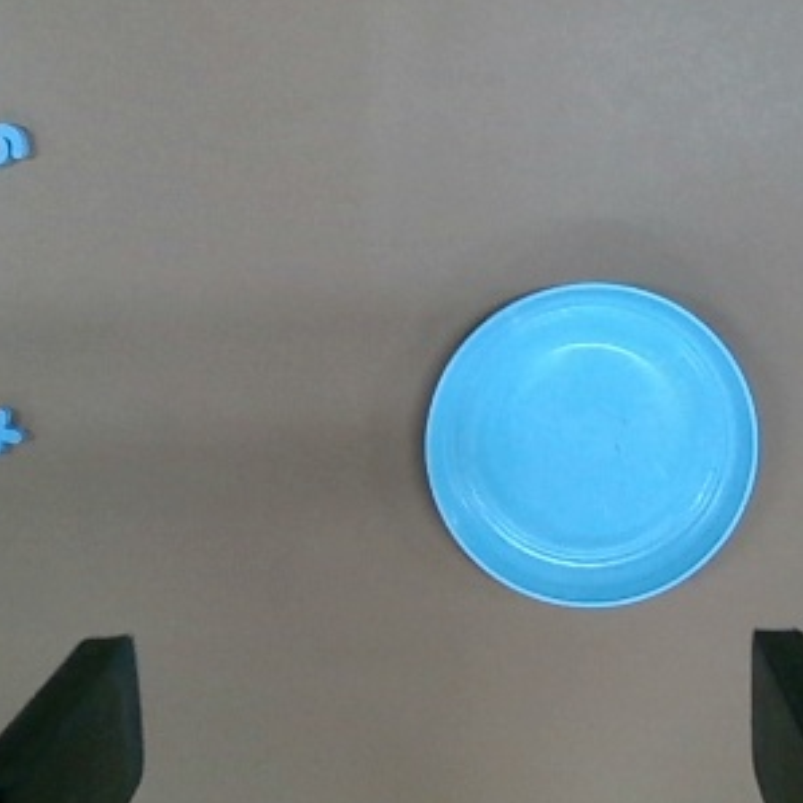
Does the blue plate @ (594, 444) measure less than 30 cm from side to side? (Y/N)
Y
